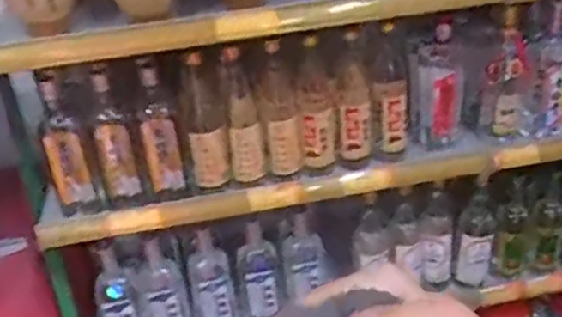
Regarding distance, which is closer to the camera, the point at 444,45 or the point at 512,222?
the point at 444,45

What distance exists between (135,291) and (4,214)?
0.31m

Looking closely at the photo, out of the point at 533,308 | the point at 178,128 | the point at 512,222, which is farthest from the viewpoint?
the point at 533,308

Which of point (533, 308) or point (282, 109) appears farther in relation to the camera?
point (533, 308)

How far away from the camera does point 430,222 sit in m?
1.32

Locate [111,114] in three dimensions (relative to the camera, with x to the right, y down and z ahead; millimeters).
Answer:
(-278, -72, 1036)

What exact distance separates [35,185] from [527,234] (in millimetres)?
1022

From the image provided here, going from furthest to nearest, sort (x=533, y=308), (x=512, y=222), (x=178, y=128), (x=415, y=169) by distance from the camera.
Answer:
(x=533, y=308)
(x=512, y=222)
(x=415, y=169)
(x=178, y=128)

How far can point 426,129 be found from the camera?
118.3 centimetres

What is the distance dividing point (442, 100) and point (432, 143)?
0.311ft

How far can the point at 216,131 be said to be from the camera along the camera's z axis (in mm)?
1059

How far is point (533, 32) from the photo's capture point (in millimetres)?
1186

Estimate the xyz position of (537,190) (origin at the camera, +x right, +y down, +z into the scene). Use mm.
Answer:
(544, 67, 1330)

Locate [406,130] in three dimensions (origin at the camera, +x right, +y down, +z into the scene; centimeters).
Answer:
(23.4, -5.3, 117.5)

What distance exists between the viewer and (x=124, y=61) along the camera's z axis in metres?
1.01

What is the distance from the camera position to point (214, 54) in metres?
1.03

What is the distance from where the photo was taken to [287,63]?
40.79 inches

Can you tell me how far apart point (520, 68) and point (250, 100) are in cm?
50.3

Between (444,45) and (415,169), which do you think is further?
(415,169)

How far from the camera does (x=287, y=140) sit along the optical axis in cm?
111.5

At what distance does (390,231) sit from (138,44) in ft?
2.11

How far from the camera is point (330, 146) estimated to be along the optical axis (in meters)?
1.13

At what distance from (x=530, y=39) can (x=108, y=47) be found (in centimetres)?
76.6
